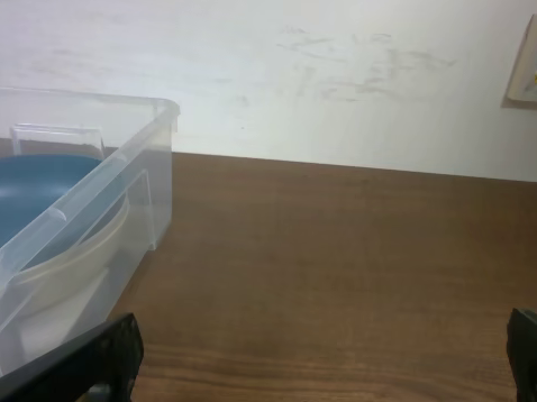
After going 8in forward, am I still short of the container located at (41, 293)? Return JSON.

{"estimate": false}

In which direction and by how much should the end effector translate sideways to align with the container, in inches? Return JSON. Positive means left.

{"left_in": 5.9}

